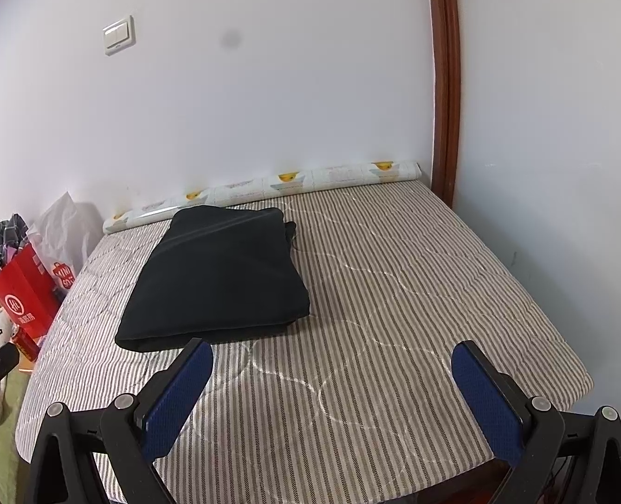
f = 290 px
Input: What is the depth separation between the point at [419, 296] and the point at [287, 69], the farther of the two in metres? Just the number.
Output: 0.178
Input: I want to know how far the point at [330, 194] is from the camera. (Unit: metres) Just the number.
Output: 0.683
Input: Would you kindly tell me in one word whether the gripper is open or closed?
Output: Open
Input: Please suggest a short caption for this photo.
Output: Folded black cloth on a striped mattress
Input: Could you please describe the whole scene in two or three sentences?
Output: A folded black cloth item lies on a striped, quilted surface that looks like a mattress, with a long patterned roll along its far edge against a pale wall. A light switch is on the wall, brown wooden trim runs up near the corner, and red and white bags sit at the left. Two dark gripper fingers with blue pads reach in from the bottom of the view.
